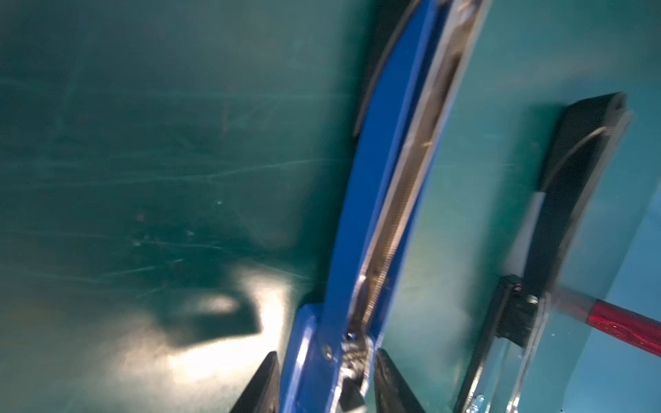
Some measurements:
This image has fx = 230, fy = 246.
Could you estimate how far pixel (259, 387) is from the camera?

around 72 millimeters

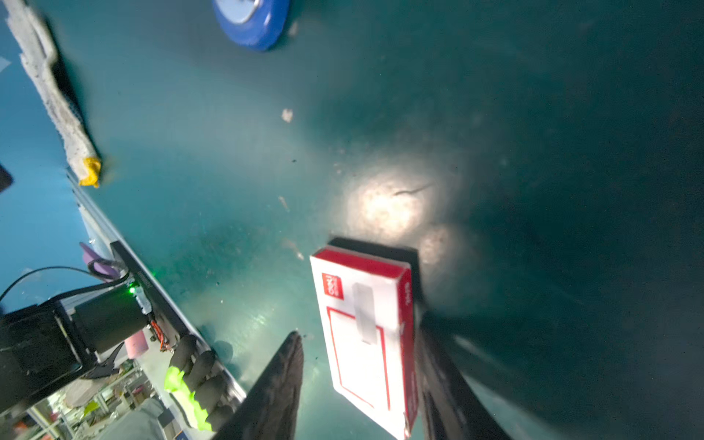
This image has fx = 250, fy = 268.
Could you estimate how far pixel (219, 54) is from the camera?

around 114 millimeters

